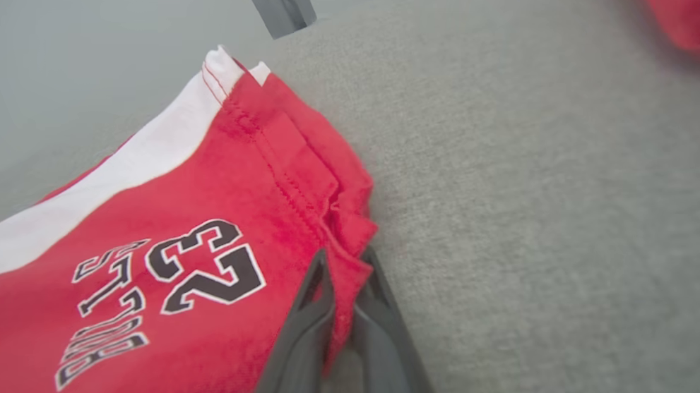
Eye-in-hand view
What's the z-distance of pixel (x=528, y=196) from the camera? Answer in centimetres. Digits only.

8.8

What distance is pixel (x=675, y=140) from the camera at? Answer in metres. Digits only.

0.085

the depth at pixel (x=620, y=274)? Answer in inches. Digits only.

2.8

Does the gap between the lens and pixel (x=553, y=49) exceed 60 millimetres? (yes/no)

Yes.

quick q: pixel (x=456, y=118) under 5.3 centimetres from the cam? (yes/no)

No.

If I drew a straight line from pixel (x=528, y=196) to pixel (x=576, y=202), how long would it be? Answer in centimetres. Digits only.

1.0

